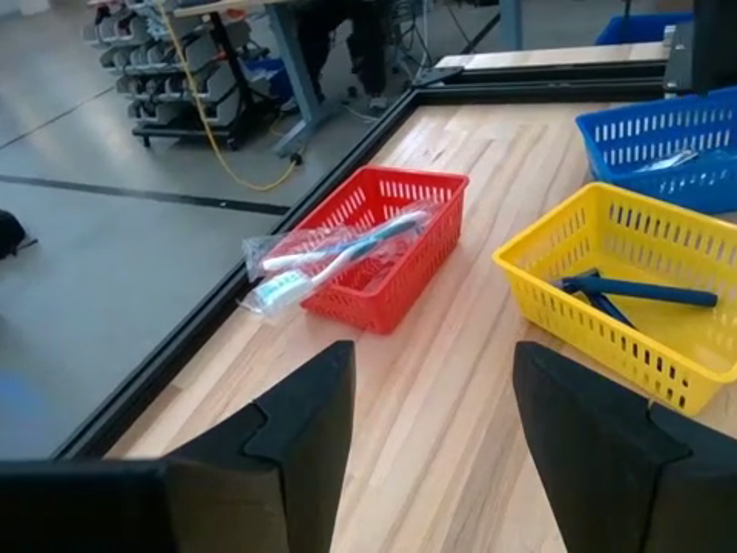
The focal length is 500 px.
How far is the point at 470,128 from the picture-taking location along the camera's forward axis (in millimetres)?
597

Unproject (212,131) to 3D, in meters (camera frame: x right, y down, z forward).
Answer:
(-0.895, -0.836, 2.914)

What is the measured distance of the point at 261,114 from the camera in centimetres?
309.2

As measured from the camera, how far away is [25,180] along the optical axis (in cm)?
341.6

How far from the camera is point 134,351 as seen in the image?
1796mm

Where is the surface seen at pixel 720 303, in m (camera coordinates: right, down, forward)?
(0.230, 0.018, 0.311)

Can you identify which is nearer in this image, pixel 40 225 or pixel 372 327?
pixel 372 327

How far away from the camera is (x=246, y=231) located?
2.241 meters

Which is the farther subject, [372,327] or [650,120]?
[650,120]

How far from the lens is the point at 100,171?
10.572 feet

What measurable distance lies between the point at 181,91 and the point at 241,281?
2.812 meters

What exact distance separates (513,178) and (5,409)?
6.346ft

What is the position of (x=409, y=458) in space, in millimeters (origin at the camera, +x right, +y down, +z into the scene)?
(24, 108, 293)

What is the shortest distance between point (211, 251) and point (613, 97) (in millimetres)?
1882

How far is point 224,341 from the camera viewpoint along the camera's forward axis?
417 mm

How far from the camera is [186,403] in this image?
37.4 cm

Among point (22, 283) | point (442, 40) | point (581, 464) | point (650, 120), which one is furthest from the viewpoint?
point (442, 40)

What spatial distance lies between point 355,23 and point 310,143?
70.8 centimetres

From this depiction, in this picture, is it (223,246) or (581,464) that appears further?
(223,246)

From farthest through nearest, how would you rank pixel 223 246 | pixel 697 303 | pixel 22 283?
pixel 22 283
pixel 223 246
pixel 697 303

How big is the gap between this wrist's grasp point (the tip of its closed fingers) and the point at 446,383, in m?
0.227

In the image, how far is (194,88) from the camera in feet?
8.927

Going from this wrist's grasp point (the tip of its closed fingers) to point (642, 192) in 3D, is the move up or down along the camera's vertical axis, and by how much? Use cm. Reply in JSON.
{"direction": "up", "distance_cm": 8.4}

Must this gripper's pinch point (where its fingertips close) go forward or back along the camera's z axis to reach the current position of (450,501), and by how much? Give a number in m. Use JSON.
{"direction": "forward", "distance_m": 0.159}

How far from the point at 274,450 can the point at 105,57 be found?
3683 millimetres

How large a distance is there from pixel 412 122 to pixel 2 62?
634.1cm

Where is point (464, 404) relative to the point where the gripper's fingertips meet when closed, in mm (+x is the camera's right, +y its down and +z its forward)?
(45, 61, 202)
